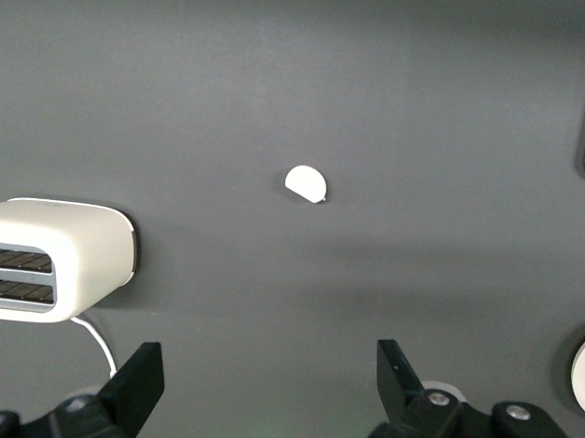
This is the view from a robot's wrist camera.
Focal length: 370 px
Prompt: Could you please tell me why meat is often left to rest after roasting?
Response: Resting lets the juices settle back into the meat, so fewer run out when it is carved.

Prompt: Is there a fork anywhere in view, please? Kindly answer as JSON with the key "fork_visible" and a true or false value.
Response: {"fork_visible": false}

Prompt: Tell me if the spot at pixel <273, 207> is farther away than the spot at pixel <47, 281>. Reply YES or NO.
Response: YES

Prompt: At what distance from the camera does the spot at pixel <508, 265> appear? Tell me briefly.
Response: About 574 mm.

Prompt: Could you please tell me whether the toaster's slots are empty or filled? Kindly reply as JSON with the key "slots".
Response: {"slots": "empty"}

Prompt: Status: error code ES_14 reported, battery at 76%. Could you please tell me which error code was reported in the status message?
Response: The code is ES_14.

Prompt: Depth to the point located at <308, 184>, please. Tell me briefly.
Response: 538 mm, roughly.

Prompt: Checking: how far is the spot at pixel <446, 417> from my camera right now? Answer in a sentence.
Response: I'd estimate 96 mm.

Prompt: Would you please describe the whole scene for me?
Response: A cream-coloured toaster with a white cord sits at the left on a plain grey surface. A small white piece with a rounded edge and a straight edge lies near the middle, and part of another pale object shows at the right edge. Black gripper fingers reach in from the bottom of the view.

